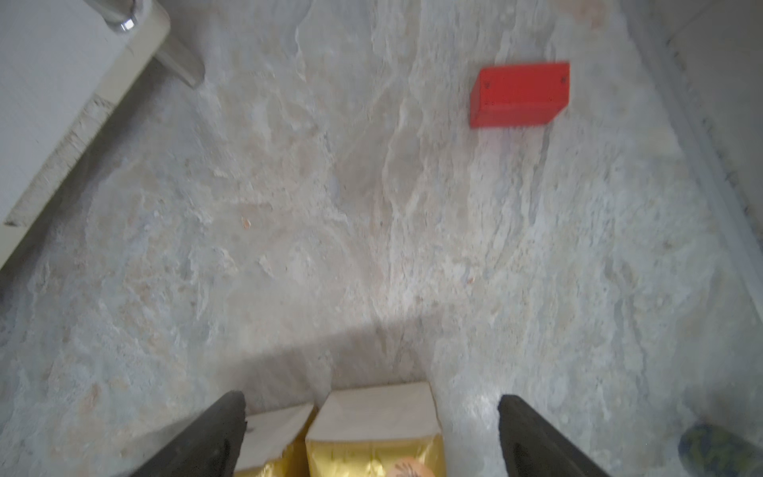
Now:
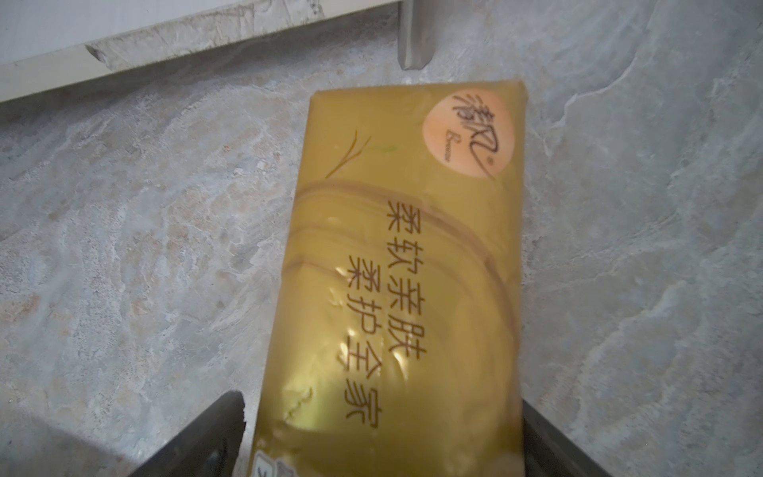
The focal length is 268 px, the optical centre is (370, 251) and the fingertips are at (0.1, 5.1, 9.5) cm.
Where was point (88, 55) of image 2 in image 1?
[9, 227]
